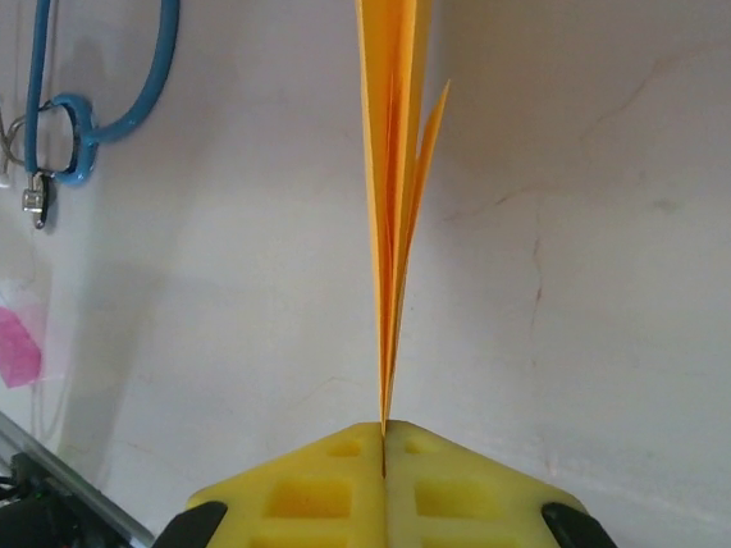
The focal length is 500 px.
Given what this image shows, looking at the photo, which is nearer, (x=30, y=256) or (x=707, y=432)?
(x=707, y=432)

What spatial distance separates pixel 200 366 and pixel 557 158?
0.227 metres

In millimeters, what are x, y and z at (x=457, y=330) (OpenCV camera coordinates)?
(34, 21, 186)

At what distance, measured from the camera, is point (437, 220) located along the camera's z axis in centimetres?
18.9

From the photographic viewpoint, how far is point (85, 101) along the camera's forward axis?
1.204ft

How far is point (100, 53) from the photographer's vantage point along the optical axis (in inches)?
14.01

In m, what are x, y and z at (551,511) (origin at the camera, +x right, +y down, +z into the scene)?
(0.023, 0.029, 0.061)

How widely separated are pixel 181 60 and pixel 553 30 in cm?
22.0

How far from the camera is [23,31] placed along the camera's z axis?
445 mm

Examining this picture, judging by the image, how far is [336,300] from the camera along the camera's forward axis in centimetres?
22.3

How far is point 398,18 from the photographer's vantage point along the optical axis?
0.084m

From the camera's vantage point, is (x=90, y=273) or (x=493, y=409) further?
(x=90, y=273)

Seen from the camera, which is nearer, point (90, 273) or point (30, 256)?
point (90, 273)

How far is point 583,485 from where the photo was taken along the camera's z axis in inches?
6.28

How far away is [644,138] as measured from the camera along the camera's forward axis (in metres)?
0.143

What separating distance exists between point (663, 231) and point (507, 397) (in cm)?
7.4

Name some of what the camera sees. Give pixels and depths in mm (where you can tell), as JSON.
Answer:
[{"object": "pink slip", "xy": [9, 343], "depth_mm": 454}, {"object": "paper plane", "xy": [391, 205]}]

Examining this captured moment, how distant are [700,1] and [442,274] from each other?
4.41 inches
